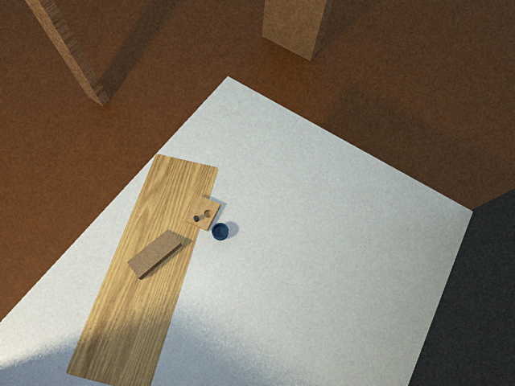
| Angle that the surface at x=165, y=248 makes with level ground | 24 deg |
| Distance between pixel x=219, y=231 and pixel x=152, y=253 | 18.8cm |
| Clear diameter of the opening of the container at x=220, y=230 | 4.0cm |
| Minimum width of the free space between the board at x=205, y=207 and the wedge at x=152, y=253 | 5.0cm |
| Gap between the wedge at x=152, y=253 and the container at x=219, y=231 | 8.7cm |
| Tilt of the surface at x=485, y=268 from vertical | 0 deg |
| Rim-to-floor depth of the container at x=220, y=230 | 1.9cm |
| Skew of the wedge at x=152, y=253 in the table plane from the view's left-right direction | 44 deg |
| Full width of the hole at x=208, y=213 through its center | 2.5cm |
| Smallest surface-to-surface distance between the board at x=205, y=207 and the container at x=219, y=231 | 1.2cm |
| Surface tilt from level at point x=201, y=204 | 0 deg |
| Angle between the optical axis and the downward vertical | 24 deg |
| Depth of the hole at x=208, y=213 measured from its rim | 1.3cm |
